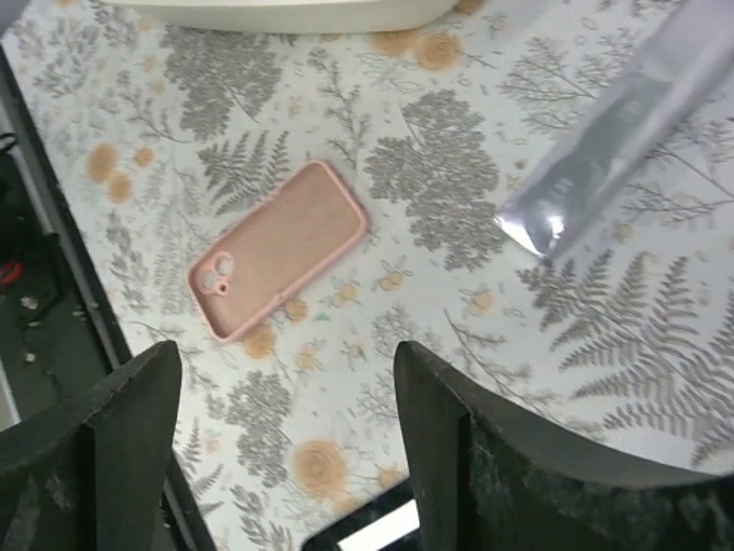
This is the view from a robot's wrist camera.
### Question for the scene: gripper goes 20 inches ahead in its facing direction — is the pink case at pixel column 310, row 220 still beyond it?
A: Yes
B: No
B: No

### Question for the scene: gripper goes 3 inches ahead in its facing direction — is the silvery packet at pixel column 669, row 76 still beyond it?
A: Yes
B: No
A: Yes

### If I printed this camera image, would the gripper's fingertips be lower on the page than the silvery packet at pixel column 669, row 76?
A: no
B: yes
B: yes

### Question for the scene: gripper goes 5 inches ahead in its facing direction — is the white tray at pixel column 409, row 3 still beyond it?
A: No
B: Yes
B: Yes

